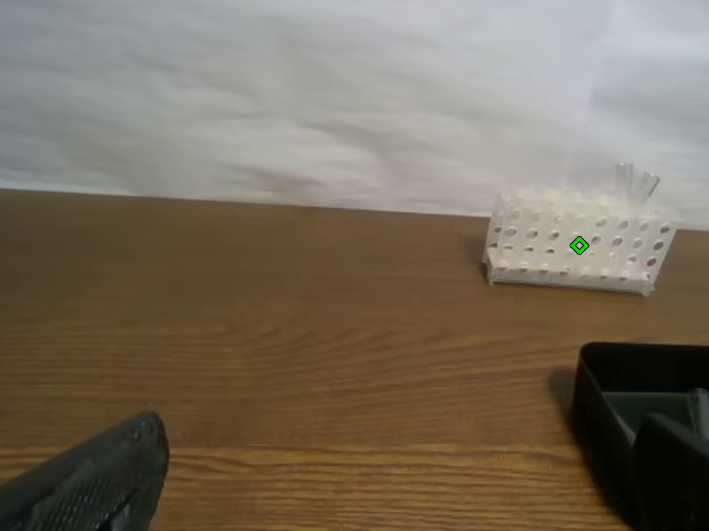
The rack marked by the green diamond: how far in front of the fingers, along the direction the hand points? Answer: 385 millimeters
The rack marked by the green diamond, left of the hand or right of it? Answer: right
